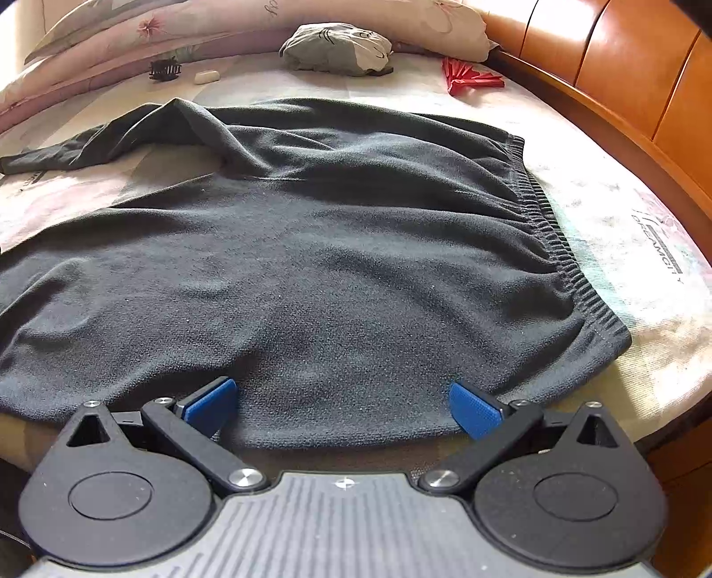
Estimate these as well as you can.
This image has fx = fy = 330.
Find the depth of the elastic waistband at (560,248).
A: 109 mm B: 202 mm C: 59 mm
B

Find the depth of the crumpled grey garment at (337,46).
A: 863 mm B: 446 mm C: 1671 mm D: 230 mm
B

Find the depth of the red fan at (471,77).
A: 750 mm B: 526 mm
B

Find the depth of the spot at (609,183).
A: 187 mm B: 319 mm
B

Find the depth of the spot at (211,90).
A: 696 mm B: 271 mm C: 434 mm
C

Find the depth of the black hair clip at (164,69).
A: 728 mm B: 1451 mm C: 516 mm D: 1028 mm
C

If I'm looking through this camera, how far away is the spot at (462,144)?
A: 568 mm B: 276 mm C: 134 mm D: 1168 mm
B

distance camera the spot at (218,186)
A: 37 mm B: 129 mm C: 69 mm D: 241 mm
D

